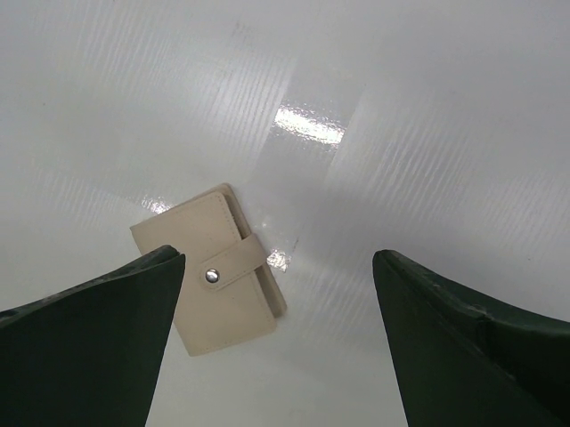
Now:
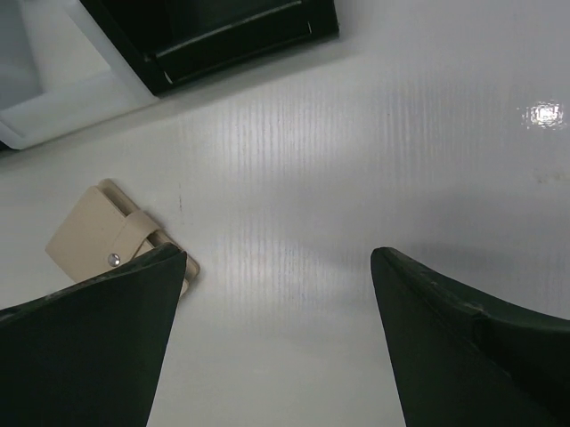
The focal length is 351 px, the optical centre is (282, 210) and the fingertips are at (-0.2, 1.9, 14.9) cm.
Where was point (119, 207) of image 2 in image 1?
[237, 224]
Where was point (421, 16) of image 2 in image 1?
out of view
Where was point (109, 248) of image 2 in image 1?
[211, 262]
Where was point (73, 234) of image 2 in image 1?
[173, 227]
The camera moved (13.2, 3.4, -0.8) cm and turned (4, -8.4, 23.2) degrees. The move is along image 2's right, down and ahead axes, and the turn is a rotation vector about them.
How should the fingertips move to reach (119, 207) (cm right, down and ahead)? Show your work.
In image 1: (237, 224)
Lens distortion: small
With the camera's turn undone = (237, 224) rotated by (-4, 8.4, -23.2) degrees = (301, 254)
Disparity in x = 301 − 119 = 182 px
Pixels from centre = 301 − 282 = 19 px
Depth = (focal length × move right − pixels from centre × move ahead) ÷ disparity = (351 × 13.2 − 19 × (-0.8)) ÷ 182 = (4633.2 − (-15.2)) ÷ 182 = 4648.4 ÷ 182 = 25.5 cm
Right of the camera = (x − centre x) × depth ÷ focal length = (119 − 282) × 25.5 ÷ 351 = -11.8 cm
Down from the camera = (y − centre y) × depth ÷ focal length = (207 − 210) × 25.5 ÷ 351 = -0.2 cm
Offset = (right, down, depth) − fingertips = (-11.8, -0.2, 25.5) − (-0.2, 1.9, 14.9) = (-11.6, -2.1, 10.6) cm
Is that point where the fingertips would close? no
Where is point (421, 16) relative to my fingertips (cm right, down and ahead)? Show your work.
In image 1: out of view, so can't triangulate
Estimated depth ≈ 20.7 cm
Right of the camera ≈ 8.3 cm
Down from the camera ≈ -11.6 cm
Offset = (right, down, depth) − fingertips = (8.3, -11.6, 20.7) − (-0.2, 1.9, 14.9) = (8.5, -13.5, 5.8) cm
Is that point where the fingertips would close? no
